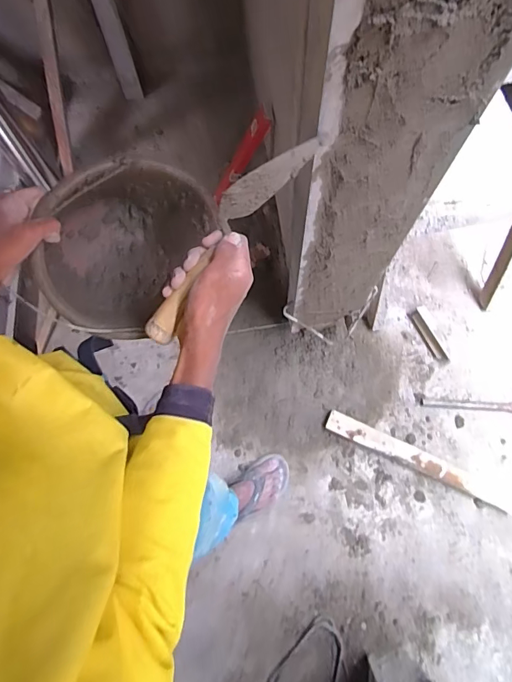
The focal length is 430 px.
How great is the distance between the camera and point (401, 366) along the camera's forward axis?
133.3 cm

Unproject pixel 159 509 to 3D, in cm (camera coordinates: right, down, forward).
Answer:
(-7.5, 12.7, 38.0)

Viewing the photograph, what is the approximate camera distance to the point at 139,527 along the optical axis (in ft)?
1.233

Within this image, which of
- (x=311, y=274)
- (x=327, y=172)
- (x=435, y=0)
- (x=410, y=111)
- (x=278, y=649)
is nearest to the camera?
(x=435, y=0)

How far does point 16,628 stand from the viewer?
0.266m

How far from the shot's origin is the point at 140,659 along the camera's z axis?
0.320 m

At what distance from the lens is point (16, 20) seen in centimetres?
127.4

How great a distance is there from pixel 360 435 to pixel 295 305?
0.472m

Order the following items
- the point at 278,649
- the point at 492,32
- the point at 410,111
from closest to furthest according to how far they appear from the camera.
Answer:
the point at 492,32, the point at 410,111, the point at 278,649

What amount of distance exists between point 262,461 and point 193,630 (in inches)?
16.52

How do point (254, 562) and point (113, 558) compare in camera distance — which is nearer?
point (113, 558)

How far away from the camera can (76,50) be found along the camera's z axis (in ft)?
4.725

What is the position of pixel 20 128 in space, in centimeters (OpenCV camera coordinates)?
(-79.7, -72.8, 136.4)

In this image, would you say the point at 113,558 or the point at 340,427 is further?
the point at 340,427

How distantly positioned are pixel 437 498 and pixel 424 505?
40 mm

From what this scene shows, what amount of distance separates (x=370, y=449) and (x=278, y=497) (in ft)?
0.942

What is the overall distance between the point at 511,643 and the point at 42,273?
134.5 centimetres

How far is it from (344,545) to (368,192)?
99.6cm

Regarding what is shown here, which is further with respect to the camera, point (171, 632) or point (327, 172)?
point (327, 172)

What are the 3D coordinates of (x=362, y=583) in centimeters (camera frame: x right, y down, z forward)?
(27.5, 58.5, 120.6)

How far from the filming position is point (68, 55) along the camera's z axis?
145.7 cm

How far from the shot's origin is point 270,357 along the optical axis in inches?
53.66

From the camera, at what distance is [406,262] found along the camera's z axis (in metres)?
1.395
